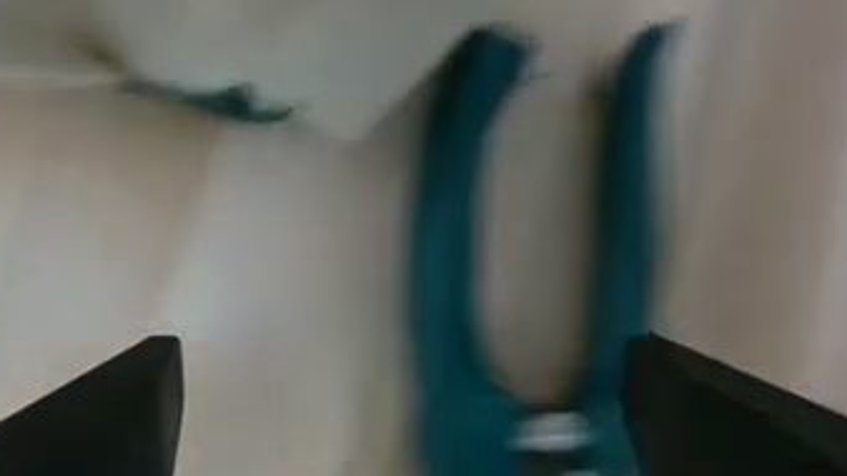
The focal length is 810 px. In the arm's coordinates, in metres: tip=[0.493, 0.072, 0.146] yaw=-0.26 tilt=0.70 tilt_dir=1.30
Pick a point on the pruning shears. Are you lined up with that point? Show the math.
Pruning shears: at (524, 417)
Going straight down, the gripper lands at: (379, 437)
Offset right in the picture ≈ 0.030 m
Offset up in the picture ≈ 0.003 m
Picture right, in the arm's axes = (cos(yaw), sin(yaw)) = (cos(-0.26), sin(-0.26)) = (0.966, -0.257)
Picture up, in the arm's axes = (-sin(yaw), cos(yaw)) = (0.257, 0.966)
Move = offset right · picture right + offset up · picture up = 0.030 · (0.966, -0.257) + 0.003 · (0.257, 0.966) = (0.030, -0.005) m
Target = tip + move = (0.493, 0.072) + (0.030, -0.005) = (0.523, 0.067) m
Distance to move = √(0.030² + (-0.005)²) = 0.030 m
Lined up (within 0.02 m)? 0.030 ≥ 0.02, so no
